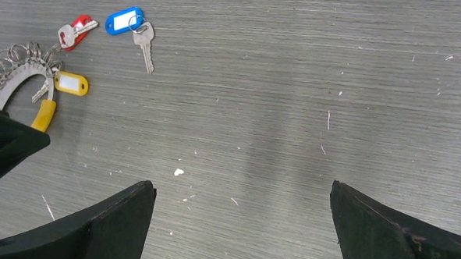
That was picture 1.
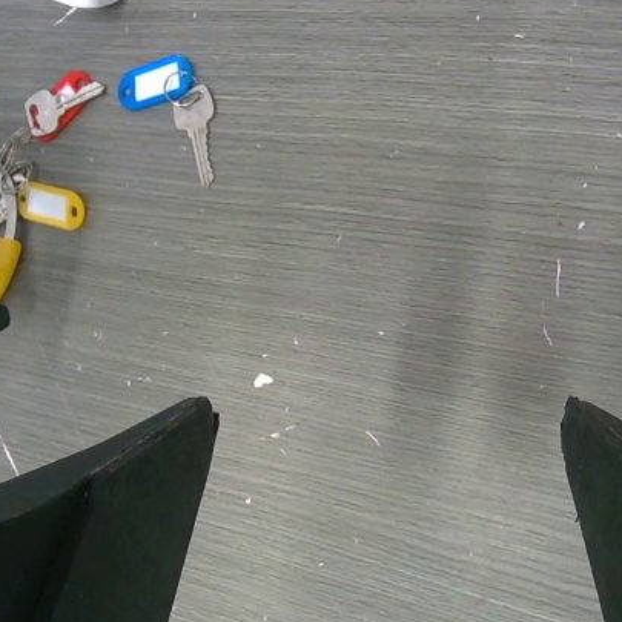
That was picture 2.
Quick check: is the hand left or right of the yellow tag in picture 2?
right
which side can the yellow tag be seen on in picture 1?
left
